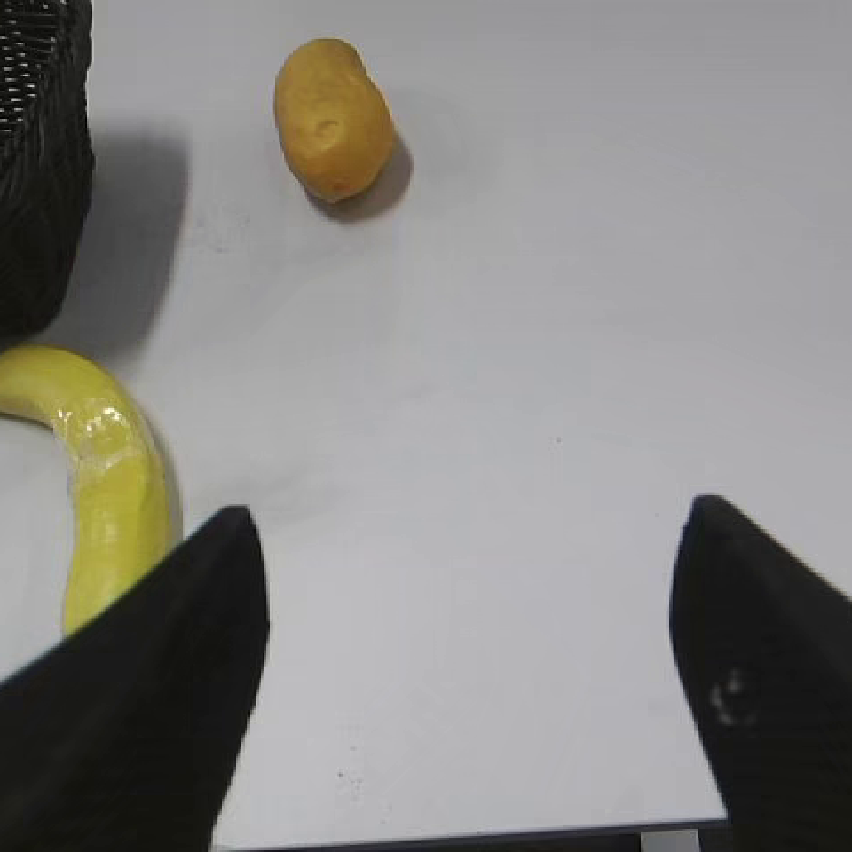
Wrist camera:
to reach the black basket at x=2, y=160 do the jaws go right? No.
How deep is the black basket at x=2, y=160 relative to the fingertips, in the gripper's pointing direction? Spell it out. Two hundred ninety-two millimetres.
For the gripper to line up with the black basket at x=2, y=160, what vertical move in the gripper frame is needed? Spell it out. Up eight millimetres.
